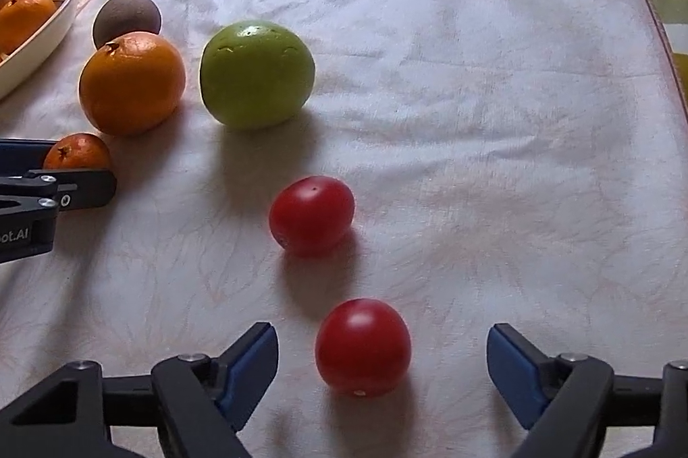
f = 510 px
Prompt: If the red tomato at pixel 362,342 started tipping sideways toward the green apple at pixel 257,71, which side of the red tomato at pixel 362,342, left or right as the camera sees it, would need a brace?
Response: Left

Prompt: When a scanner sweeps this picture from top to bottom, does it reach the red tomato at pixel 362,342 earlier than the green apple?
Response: No

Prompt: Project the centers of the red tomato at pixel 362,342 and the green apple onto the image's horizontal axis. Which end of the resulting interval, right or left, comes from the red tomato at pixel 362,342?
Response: Right

